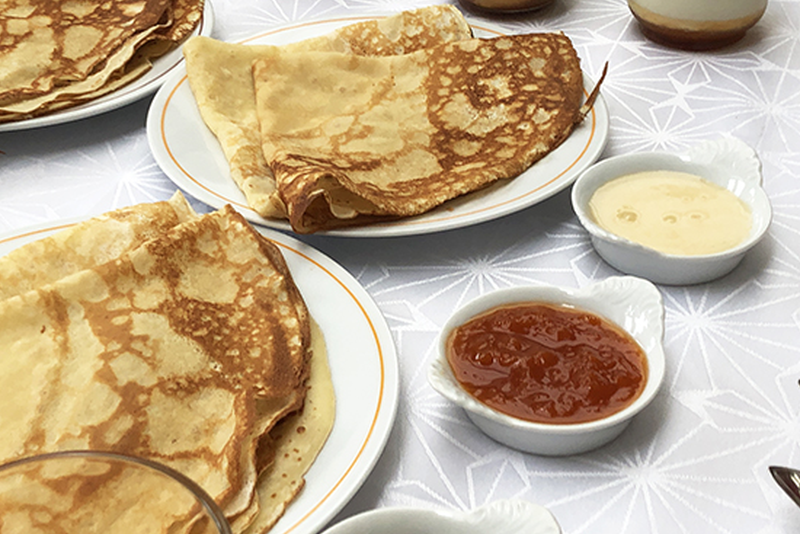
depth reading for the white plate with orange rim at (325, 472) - 52.5 cm
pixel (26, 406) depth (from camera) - 54.1 cm
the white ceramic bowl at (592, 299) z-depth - 57.6 cm
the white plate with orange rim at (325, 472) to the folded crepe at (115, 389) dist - 8.2 cm
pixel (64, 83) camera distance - 72.6 cm
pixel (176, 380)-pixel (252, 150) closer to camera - Pixel (176, 380)
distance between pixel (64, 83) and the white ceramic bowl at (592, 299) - 28.2 cm
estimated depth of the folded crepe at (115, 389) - 54.8 cm
